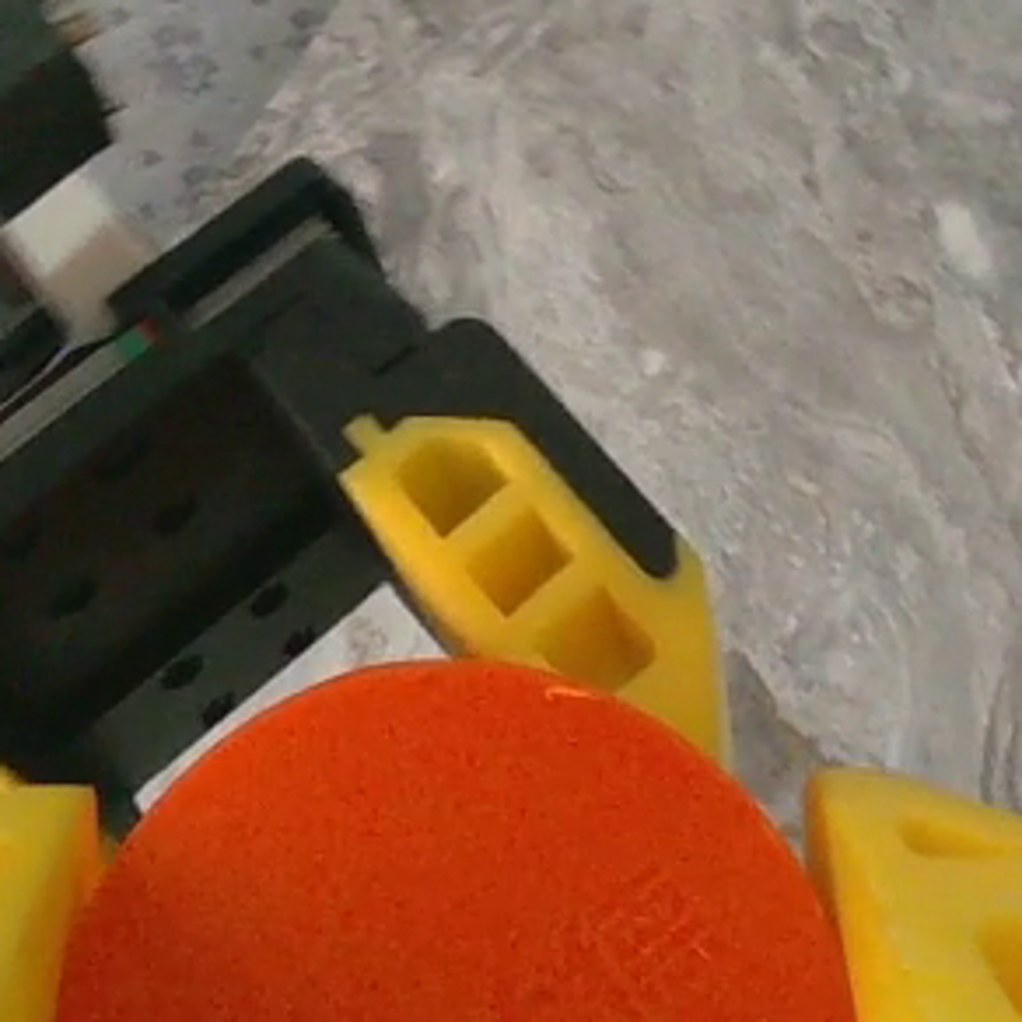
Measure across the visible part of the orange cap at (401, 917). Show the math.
Real span ≈ 4.1 cm
Opposite edges: (82, 917), (824, 917)
Span in the image = 824 - 82 = 742 px
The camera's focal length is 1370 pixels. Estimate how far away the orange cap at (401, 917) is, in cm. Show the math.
Distance from the camera = focal length × real span / span in the image = 1370 × 4.1 / 742 = 7.6 cm
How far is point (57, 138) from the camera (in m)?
0.132
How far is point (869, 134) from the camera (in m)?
0.462
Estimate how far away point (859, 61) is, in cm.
48.0
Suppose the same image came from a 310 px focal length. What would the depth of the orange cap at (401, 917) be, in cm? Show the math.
Distance from the camera = focal length × real span / span in the image = 310 × 4.1 / 742 = 1.7 cm
